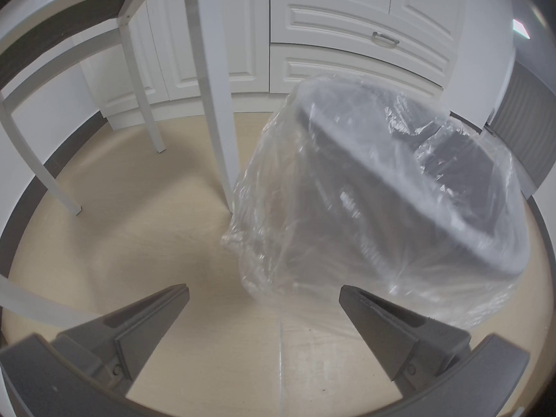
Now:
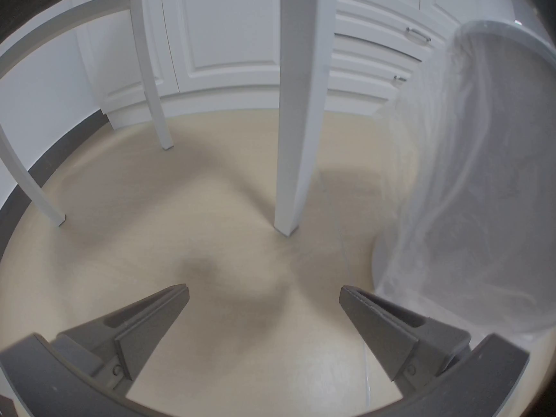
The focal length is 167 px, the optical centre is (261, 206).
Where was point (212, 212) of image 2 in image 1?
[190, 200]
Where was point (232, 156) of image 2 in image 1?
[208, 159]
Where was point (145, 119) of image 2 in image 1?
[140, 122]
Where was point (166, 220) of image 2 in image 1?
[160, 206]
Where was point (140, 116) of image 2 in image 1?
[136, 119]
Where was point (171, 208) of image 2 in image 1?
[163, 198]
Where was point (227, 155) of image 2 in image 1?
[204, 157]
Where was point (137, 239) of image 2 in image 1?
[140, 220]
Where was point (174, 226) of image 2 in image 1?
[165, 210]
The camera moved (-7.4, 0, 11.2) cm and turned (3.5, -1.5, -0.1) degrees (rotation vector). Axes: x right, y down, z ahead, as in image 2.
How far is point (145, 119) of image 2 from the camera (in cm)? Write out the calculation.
Same point in image 1: (140, 122)
Lens distortion: too large to triangulate
Depth by eye ≈ 54.7 cm
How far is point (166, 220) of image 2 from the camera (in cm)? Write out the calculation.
Same point in image 1: (160, 206)
Lens distortion: too large to triangulate
Depth by eye ≈ 23.3 cm
